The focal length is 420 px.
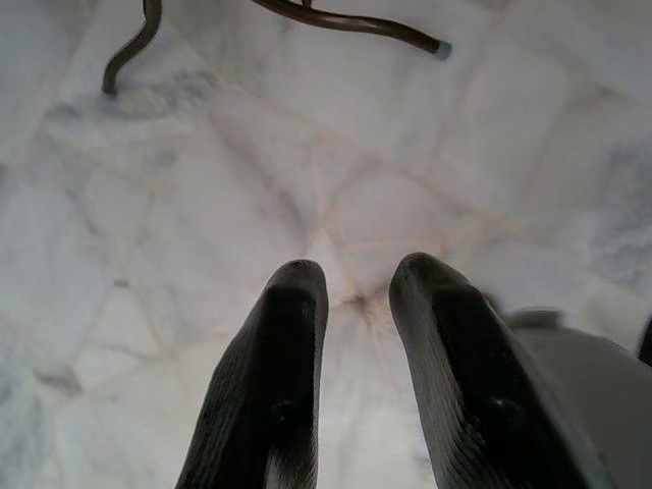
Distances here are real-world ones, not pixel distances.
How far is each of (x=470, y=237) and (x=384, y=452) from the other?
37.9 cm

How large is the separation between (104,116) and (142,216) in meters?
0.229

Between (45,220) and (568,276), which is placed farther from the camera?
(45,220)

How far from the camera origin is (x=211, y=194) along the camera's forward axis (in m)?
0.775

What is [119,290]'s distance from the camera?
0.811 meters

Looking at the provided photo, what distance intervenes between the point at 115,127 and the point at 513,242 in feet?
2.575

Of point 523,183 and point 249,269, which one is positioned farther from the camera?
point 249,269

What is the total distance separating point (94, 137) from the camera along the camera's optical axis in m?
0.842

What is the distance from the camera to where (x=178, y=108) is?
2.651 feet

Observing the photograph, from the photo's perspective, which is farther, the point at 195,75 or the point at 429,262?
the point at 195,75

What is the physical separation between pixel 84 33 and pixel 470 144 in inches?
32.11

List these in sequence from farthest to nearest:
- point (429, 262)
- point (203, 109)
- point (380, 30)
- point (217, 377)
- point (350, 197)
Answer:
point (203, 109) → point (350, 197) → point (380, 30) → point (429, 262) → point (217, 377)

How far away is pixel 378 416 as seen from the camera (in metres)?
0.684

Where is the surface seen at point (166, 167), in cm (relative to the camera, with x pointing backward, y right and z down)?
(-80.4, -32.4, -15.7)

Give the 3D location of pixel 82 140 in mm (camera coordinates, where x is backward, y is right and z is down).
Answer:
(-848, -519, -224)

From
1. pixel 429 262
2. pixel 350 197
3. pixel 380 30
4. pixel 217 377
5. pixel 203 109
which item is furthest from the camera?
pixel 203 109

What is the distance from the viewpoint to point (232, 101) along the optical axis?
78.5 cm

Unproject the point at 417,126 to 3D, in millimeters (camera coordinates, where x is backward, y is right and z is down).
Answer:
(-683, 141, -200)

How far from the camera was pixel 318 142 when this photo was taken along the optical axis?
725 millimetres

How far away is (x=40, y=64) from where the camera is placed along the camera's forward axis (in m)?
0.873

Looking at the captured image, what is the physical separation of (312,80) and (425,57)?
0.662 ft

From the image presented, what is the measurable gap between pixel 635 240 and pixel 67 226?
1.026m

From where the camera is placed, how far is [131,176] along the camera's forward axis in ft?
2.690
